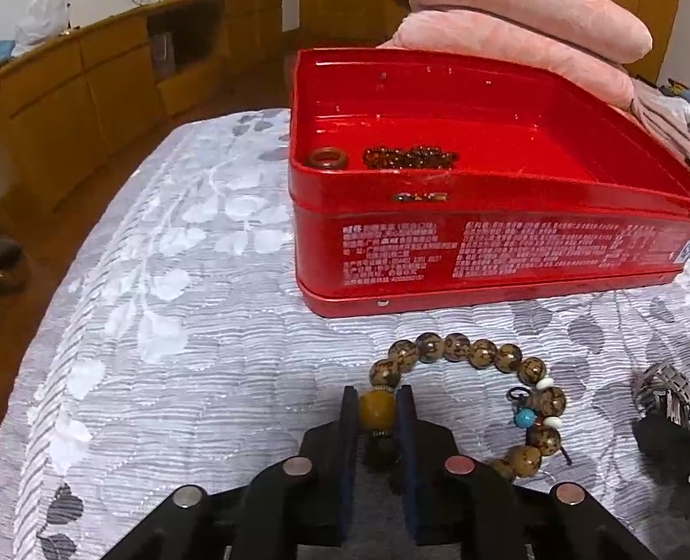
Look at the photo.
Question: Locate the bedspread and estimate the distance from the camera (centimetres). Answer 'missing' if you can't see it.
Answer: column 171, row 314, 15.3 centimeters

